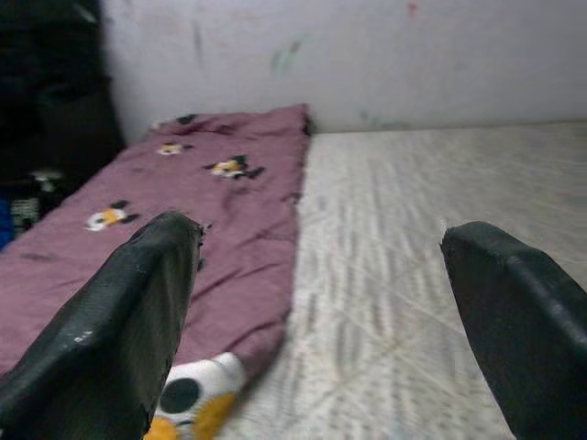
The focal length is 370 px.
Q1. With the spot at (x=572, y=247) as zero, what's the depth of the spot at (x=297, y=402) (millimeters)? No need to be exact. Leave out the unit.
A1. -222

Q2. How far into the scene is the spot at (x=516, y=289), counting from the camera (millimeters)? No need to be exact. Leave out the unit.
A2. 70

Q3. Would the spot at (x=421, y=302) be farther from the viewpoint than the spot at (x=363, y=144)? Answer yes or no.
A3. No.

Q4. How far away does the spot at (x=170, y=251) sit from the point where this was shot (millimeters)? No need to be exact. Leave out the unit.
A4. 78

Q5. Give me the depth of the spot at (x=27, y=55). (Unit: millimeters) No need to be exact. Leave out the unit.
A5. 1020

